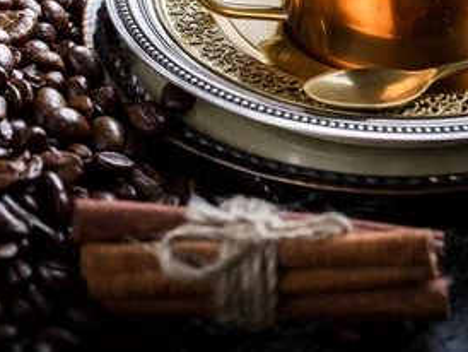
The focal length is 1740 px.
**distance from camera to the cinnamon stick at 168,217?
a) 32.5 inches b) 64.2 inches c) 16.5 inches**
c

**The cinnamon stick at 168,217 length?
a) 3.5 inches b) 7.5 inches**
a

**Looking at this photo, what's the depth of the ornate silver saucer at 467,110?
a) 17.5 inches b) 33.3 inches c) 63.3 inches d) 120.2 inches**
a

